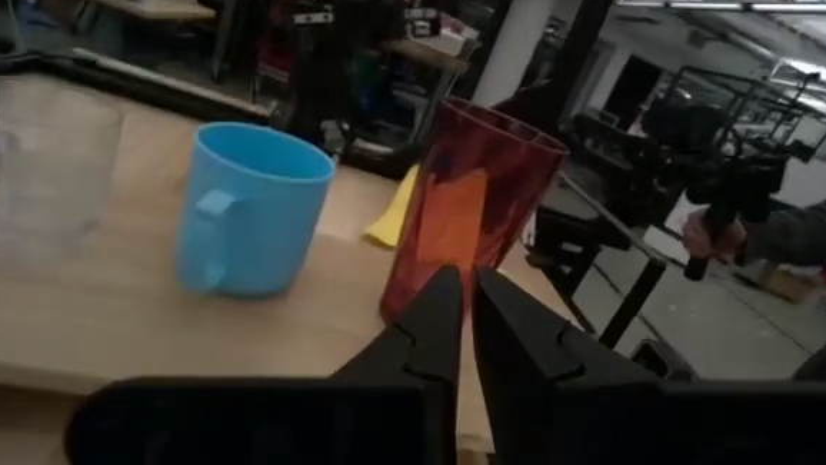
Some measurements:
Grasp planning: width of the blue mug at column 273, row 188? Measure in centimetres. 7.5 cm.
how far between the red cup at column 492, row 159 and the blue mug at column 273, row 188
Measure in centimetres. 12.3 cm.
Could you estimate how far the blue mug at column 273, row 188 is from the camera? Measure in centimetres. 25.7 cm.
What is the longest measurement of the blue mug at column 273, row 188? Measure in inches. 4.6 in.
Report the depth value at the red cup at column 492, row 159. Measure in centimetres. 26.0 cm.
